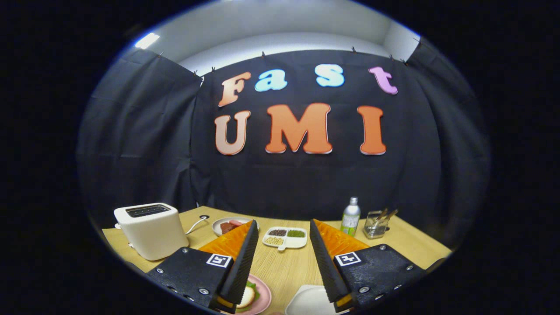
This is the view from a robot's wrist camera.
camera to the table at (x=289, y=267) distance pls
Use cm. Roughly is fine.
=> It's about 29 centimetres away.
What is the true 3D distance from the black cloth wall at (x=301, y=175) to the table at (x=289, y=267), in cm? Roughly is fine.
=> Best guess: 54 centimetres.
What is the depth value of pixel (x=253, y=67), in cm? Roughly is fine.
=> Roughly 90 centimetres from the viewpoint.
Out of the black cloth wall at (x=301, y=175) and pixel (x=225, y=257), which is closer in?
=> Pixel (x=225, y=257) sits closer.
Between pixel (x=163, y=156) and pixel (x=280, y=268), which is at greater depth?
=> Pixel (x=163, y=156) is farther.
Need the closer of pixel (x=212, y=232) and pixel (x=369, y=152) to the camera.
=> The nearer one is pixel (x=212, y=232).
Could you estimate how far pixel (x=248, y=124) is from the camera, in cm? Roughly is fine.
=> Around 87 centimetres.
